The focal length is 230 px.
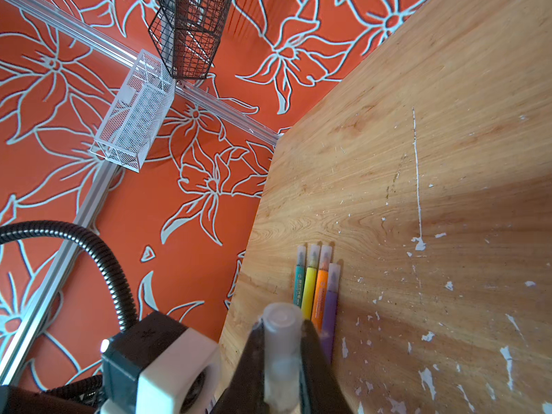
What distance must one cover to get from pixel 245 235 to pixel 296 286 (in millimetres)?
426

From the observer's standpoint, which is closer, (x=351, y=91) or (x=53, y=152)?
(x=351, y=91)

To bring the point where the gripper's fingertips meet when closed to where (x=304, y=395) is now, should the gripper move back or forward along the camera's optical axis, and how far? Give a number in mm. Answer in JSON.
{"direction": "back", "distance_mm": 26}

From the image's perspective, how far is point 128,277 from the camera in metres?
0.64

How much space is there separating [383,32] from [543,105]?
1.168 ft

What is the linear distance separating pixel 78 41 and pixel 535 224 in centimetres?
100.1

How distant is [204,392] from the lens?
0.388ft

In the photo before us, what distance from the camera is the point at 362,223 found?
12.23 inches

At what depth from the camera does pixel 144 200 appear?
0.68 m

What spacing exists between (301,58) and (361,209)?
1.330 feet

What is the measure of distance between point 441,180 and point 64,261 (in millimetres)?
764

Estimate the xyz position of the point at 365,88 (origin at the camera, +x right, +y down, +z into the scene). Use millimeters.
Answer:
(165, -206, 418)

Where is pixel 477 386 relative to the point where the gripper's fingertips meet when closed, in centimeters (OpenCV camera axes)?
(13.7, 6.8, 6.3)

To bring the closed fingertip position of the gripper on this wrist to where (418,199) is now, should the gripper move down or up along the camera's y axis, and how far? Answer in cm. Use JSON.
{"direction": "up", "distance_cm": 5.6}

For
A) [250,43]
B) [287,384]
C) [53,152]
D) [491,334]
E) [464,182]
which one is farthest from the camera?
[53,152]

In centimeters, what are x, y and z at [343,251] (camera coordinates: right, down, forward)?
(9.6, 5.9, 32.8)

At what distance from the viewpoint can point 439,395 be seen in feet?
0.58

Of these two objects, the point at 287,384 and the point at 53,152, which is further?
the point at 53,152

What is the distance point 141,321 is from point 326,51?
570mm

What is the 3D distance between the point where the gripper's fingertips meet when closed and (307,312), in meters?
0.26

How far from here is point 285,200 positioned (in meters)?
0.58

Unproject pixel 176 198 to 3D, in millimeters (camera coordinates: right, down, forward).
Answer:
(-300, -25, 711)

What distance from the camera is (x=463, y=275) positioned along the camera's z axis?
7.33 inches

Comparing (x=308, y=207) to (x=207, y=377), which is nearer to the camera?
(x=207, y=377)

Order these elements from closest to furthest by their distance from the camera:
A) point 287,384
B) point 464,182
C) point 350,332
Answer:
point 287,384 → point 464,182 → point 350,332

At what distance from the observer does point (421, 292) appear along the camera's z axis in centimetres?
21.2

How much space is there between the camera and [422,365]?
193mm
